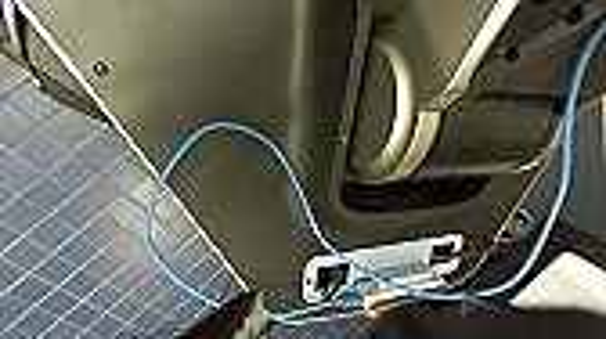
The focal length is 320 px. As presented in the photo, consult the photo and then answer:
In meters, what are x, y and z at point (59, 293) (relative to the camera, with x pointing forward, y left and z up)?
(0.581, 0.432, -0.208)

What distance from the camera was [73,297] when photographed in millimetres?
593

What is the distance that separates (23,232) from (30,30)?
17.80 inches

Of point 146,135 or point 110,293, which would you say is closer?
point 146,135

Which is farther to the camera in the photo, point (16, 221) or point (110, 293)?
point (110, 293)

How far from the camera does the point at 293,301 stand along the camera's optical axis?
34.1 cm

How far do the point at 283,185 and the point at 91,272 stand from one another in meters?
0.498

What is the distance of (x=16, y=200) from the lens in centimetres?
49.7

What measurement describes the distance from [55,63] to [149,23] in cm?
6.8

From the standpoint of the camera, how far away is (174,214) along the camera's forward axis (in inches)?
24.04

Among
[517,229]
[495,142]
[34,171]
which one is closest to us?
[495,142]

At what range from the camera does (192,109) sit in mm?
247

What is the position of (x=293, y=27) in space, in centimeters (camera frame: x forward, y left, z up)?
(25.7, 0.4, 12.1)

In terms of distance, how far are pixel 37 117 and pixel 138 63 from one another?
1.186 feet

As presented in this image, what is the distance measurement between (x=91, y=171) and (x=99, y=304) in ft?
0.906

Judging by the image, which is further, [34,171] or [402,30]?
[34,171]

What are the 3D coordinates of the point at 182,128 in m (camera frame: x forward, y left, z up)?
(0.247, 0.089, 0.039)

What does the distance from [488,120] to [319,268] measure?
0.678 feet

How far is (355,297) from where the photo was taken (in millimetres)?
341

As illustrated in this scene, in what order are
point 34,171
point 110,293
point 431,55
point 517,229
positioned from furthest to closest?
point 517,229 → point 110,293 → point 34,171 → point 431,55

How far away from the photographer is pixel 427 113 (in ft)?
0.714

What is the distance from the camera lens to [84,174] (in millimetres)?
522

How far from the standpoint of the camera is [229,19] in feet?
0.786
